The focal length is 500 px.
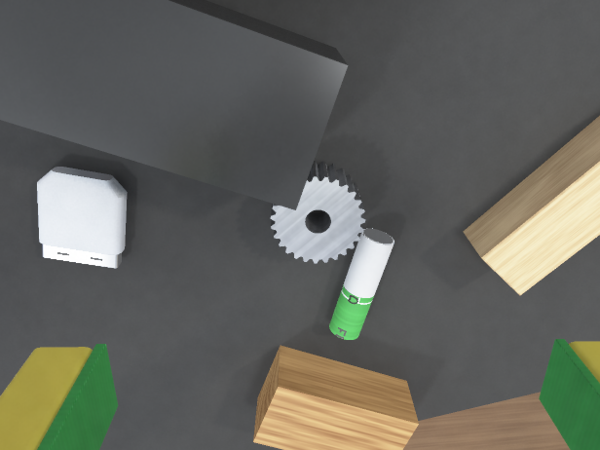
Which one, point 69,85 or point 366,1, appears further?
point 366,1

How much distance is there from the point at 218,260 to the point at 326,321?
59 millimetres

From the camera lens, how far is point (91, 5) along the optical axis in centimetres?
13.3

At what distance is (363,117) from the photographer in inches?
7.67

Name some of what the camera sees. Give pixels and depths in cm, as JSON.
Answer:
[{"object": "plug", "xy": [82, 216], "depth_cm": 20.1}, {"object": "gear", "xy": [319, 226], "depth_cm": 20.0}, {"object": "block", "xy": [154, 77], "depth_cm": 14.0}, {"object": "battery", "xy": [360, 283], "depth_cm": 21.0}]

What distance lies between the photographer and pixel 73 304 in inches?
9.07

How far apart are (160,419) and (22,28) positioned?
0.198 metres

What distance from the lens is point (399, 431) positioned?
22.7cm

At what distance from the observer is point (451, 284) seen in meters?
0.227

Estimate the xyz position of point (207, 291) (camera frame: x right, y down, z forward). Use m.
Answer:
(-0.042, 0.030, 0.228)

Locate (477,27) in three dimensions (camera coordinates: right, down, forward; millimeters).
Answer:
(65, -72, 181)

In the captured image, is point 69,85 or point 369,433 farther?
point 369,433

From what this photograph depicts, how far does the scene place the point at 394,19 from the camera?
0.180m

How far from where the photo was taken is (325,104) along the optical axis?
5.65 inches

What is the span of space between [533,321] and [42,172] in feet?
0.748

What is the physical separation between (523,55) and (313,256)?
0.360ft

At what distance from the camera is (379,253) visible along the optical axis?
204mm
